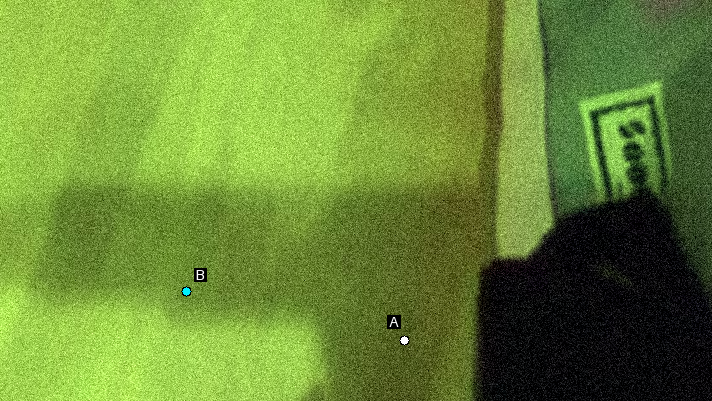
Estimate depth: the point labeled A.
about 25.5 centimetres
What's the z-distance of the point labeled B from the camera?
about 25.3 centimetres
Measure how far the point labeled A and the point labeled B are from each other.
about 5.9 centimetres
